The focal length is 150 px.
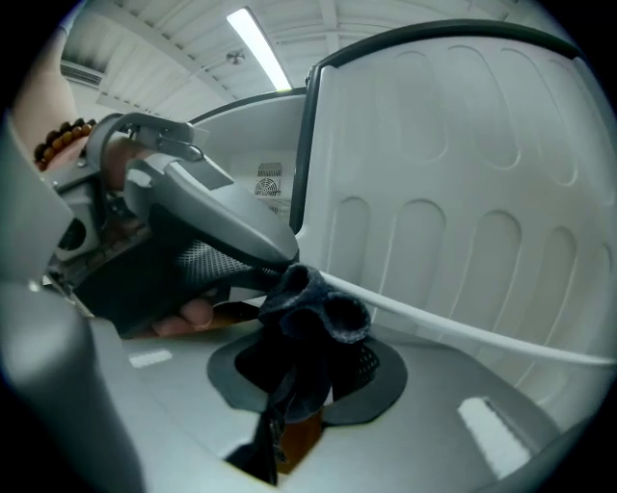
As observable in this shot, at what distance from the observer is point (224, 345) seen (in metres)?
0.052

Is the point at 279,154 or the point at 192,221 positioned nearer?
the point at 192,221

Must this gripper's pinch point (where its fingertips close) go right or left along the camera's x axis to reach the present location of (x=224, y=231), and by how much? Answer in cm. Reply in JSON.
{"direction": "left", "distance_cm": 2.9}

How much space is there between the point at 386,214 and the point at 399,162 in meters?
0.048

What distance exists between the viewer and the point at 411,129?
0.303ft

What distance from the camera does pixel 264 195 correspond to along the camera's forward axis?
1.484 feet

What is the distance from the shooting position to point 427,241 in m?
0.095

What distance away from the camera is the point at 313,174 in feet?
0.479

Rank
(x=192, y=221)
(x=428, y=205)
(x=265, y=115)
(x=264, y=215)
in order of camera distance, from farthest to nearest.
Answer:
(x=265, y=115) > (x=428, y=205) > (x=264, y=215) > (x=192, y=221)

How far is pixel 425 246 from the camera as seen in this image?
9.6 cm

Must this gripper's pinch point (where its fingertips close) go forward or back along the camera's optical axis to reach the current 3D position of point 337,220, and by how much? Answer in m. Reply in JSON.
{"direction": "forward", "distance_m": 0.043}

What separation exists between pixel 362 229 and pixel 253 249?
0.104 m

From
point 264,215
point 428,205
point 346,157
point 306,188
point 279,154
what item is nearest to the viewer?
point 264,215

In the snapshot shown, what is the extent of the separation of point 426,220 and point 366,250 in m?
0.057

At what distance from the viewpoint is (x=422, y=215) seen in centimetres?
9.6

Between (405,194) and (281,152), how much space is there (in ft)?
1.489

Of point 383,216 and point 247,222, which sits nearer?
point 247,222

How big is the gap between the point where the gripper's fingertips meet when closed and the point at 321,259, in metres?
0.065

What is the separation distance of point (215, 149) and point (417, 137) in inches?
21.80

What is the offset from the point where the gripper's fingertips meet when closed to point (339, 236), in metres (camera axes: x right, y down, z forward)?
(0.037, -0.061, 0.043)

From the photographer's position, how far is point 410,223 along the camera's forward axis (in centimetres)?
10.3

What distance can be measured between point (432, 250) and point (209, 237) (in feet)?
0.461

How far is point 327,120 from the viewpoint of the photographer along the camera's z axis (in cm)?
13.6

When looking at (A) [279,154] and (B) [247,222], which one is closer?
(B) [247,222]

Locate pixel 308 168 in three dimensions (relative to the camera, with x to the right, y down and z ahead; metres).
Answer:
(-0.004, -0.092, 0.165)

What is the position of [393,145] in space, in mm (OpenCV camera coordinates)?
(74, -88, 105)

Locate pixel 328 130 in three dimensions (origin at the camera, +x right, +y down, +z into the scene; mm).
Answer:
(19, -126, 138)
